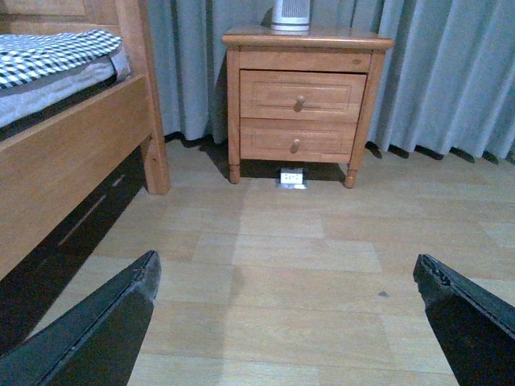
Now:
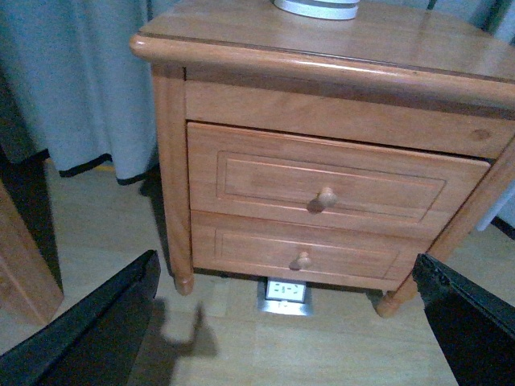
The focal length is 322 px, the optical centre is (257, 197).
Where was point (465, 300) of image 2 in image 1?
on the gripper
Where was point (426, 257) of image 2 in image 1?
on the gripper
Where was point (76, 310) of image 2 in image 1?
on the gripper
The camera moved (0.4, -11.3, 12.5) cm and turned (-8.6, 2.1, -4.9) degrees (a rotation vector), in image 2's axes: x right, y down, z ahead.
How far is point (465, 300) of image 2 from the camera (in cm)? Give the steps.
Same point in image 1: it moves with the camera, so can't triangulate
Depth by eye: about 7.9 cm
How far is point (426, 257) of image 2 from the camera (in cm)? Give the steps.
Same point in image 1: it moves with the camera, so can't triangulate
Depth by eye: about 9.7 cm
